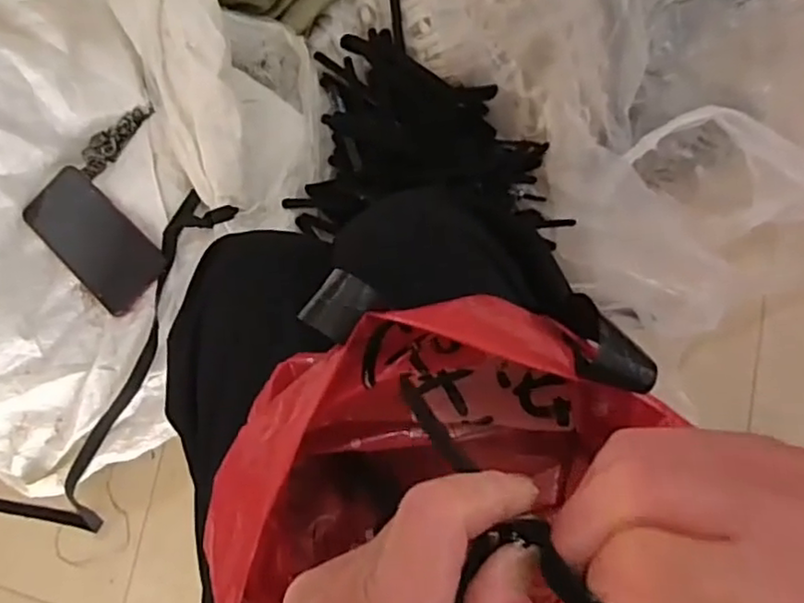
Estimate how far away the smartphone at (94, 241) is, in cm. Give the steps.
Edges: (43, 188), (146, 292)
True size parallel to the image plane ≈ 14.9 cm
Size in the image = √((146 − 43)² + (292 − 188)²) = 146 px
Focal length ≈ 650 px
Distance from the camera = focal length × true size ÷ size in the image = 650 × 14.9 ÷ 146 = 66.3 cm
